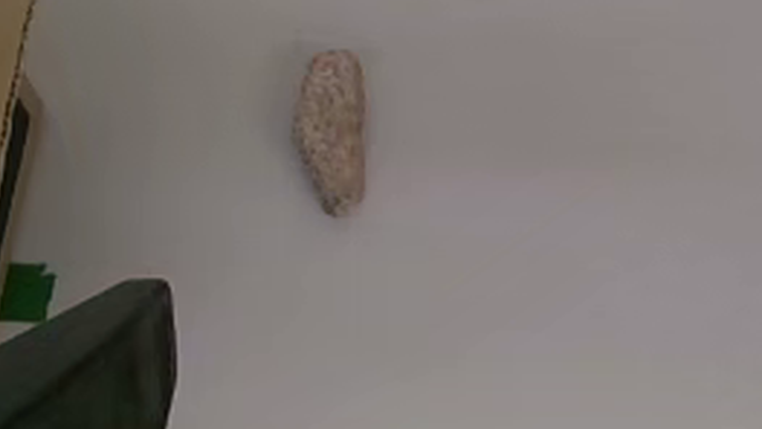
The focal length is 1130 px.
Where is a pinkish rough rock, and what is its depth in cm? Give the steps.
Pixel: (328, 120)
Endpoints: (328, 53), (328, 213)
Apparent span = 213 - 53 = 160 px
Actual span ≈ 6.9 cm
Distance = focal length × actual span / apparent span = 1130 × 6.9 / 160 = 48.7 cm
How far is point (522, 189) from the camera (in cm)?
51.0
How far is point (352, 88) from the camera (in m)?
0.494
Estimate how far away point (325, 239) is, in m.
0.493
